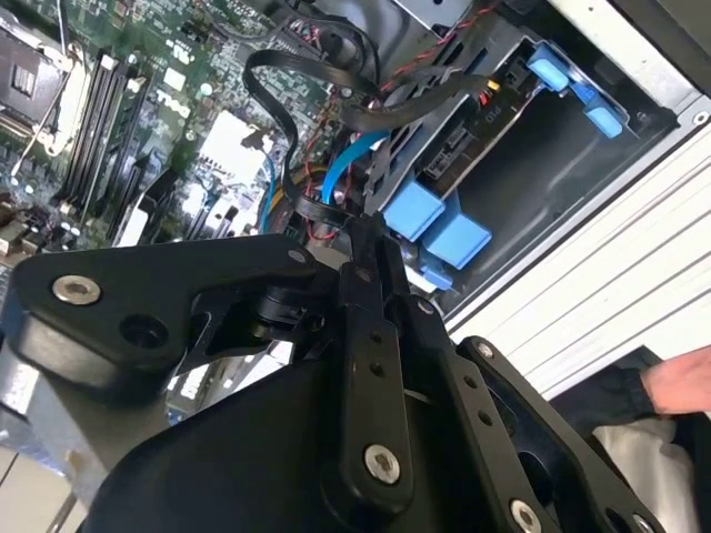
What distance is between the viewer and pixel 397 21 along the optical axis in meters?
0.294

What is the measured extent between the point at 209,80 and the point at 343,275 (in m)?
0.267

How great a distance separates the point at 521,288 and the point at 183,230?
0.318 meters

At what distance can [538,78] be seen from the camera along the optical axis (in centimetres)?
17.6

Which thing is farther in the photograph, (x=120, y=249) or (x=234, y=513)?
(x=120, y=249)

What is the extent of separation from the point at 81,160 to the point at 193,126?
0.323 feet

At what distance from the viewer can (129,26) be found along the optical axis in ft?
0.995

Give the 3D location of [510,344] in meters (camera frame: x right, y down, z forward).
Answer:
(0.164, 0.085, 0.461)

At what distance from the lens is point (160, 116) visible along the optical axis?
0.339 metres

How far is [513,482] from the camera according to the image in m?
0.071

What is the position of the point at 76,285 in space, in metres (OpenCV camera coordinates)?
(-0.045, 0.004, 0.071)

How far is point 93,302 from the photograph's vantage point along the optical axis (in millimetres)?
70

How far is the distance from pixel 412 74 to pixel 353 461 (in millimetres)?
235

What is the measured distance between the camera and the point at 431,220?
213 mm

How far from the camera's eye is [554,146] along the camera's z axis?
0.785 ft

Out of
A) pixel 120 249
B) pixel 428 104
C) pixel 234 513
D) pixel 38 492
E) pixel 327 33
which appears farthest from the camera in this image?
pixel 38 492

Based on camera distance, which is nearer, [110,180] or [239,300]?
[239,300]

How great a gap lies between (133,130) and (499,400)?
34.6 centimetres

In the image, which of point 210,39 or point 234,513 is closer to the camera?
point 234,513

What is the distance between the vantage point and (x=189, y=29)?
298 mm

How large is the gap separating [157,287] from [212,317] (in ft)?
0.058

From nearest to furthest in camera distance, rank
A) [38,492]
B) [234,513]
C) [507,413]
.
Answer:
[234,513]
[507,413]
[38,492]

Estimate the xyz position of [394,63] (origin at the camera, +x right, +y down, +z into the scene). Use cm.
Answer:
(2.9, -14.1, 30.7)
